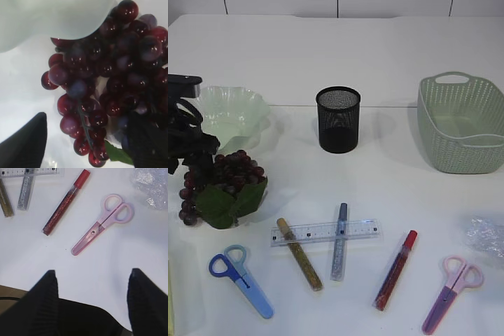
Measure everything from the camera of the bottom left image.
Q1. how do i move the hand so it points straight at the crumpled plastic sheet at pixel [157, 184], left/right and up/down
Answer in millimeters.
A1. 97 mm to the right, then 1 mm up

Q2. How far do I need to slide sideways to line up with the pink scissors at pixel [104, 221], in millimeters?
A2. 26 mm to the right

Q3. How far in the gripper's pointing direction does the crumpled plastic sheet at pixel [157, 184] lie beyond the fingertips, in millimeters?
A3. about 209 mm

